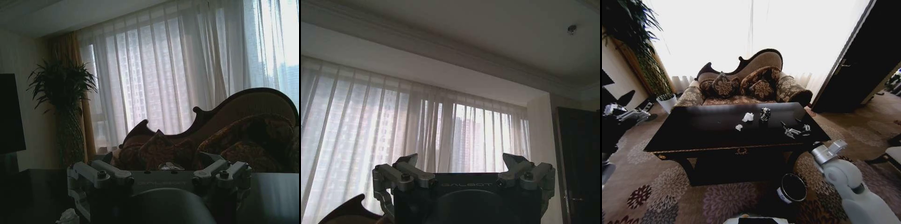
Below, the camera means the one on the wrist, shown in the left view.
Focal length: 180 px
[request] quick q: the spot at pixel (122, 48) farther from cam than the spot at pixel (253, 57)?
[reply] yes
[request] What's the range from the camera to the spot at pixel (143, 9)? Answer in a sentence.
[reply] I'd estimate 2.43 m.
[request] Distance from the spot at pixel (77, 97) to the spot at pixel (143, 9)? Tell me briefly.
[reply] Best guess: 1.46 m.
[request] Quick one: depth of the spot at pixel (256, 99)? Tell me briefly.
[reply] Around 1.54 m.
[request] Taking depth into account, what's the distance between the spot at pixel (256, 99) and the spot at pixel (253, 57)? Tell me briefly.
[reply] About 0.83 m, straight-line.
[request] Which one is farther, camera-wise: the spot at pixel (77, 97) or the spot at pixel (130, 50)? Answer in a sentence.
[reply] My answer is the spot at pixel (130, 50).
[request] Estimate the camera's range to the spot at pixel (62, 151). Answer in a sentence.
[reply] Its depth is about 2.10 m.
